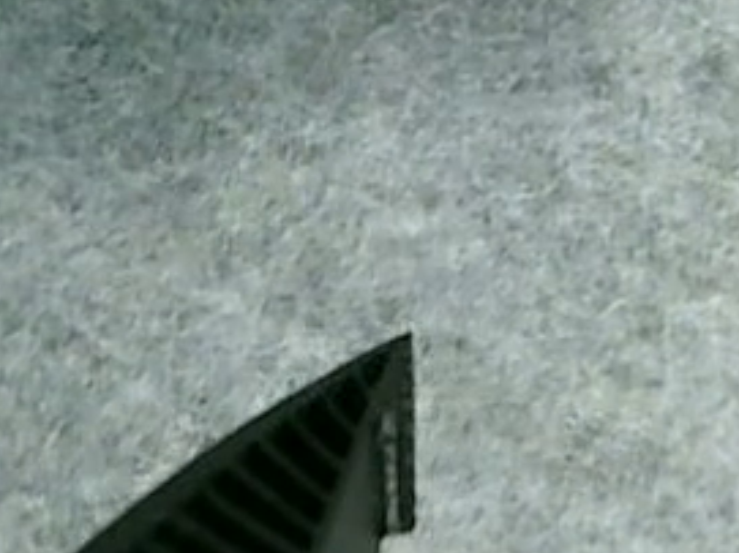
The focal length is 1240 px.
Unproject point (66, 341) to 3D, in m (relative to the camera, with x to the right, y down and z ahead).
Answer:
(-0.038, 0.008, 0.159)

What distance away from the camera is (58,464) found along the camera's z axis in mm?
159

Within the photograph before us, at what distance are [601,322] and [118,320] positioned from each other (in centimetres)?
6.3

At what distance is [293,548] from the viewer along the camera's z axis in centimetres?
10.4

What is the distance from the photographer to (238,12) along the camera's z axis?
0.16 metres

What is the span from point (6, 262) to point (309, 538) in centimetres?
7.0

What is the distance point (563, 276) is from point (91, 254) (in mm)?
61

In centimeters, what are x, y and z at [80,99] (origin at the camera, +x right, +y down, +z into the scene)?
(-3.6, -2.2, 15.7)

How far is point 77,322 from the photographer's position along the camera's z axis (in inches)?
6.26

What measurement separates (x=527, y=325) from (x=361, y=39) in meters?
0.04

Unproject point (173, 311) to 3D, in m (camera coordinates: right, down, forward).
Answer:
(-0.025, 0.004, 0.160)

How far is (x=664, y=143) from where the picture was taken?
0.17 m

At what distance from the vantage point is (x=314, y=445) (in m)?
0.12

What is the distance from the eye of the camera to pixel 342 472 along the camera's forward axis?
0.369 feet

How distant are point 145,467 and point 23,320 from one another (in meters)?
0.02

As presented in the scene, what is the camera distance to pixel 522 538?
6.53 inches

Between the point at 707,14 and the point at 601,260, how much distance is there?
3.7 centimetres

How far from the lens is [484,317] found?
0.540ft
